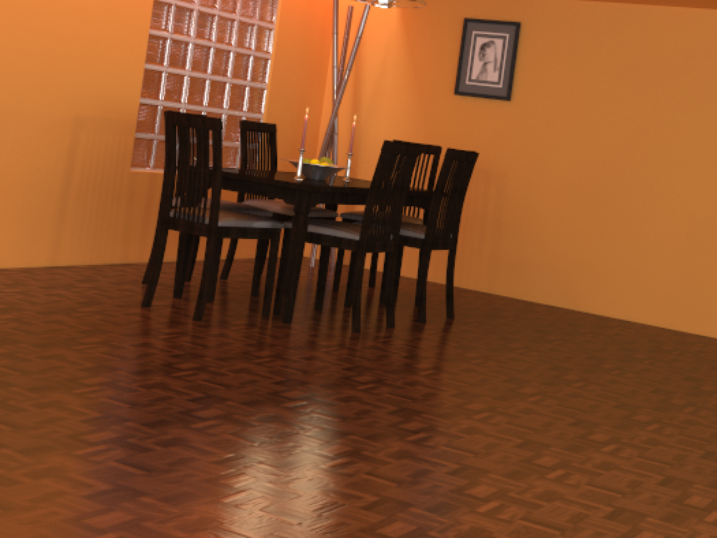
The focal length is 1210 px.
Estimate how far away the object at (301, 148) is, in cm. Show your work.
Edge pixels: (306, 109), (299, 180)
True size ≈ 31.7 cm
Apparent size = √((306 - 299)² + (180 - 109)²) = 71 px
Distance = focal length × true size / apparent size = 1210 × 31.7 / 71 = 540.2 cm
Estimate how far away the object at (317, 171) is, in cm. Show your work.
Edge pixels: (289, 167), (339, 167)
True size ≈ 23.0 cm
Apparent size = 339 - 289 = 50 px
Distance = focal length × true size / apparent size = 1210 × 23.0 / 50 = 556.6 cm
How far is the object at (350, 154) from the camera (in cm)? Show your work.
Edge pixels: (355, 115), (346, 185)
True size ≈ 34.1 cm
Apparent size = √((355 - 346)² + (185 - 115)²) = 71 px
Distance = focal length × true size / apparent size = 1210 × 34.1 / 71 = 581.1 cm
